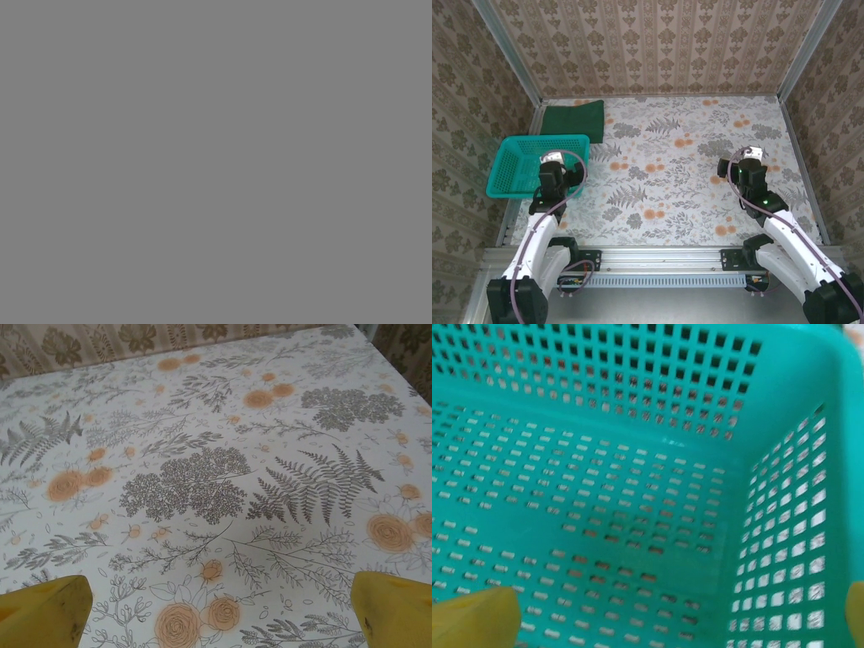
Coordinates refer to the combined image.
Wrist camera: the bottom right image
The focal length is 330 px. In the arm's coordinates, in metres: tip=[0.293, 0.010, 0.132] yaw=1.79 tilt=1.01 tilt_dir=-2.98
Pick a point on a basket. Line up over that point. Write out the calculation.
Basket: pixel (799, 331)
Where the gripper would land: (663, 641)
Offset right in the image: about 0.066 m
Offset up in the image: about 0.140 m
Image right, in the arm's axes = (cos(yaw), sin(yaw)) = (cos(1.79), sin(1.79)) = (-0.217, 0.976)
Image up, in the arm's axes = (-sin(yaw), cos(yaw)) = (-0.976, -0.217)
Move = offset right * image right + offset up * image up = 0.066 * (-0.217, 0.976) + 0.140 * (-0.976, -0.217) = (-0.151, 0.034) m
New position = tip + move = (0.293, 0.010) + (-0.151, 0.034) = (0.142, 0.044) m
Distance to move = sqrt((-0.151)^2 + 0.034^2) = 0.155 m
Already lined up (within 0.02 m)? 0.155 >= 0.02, so no
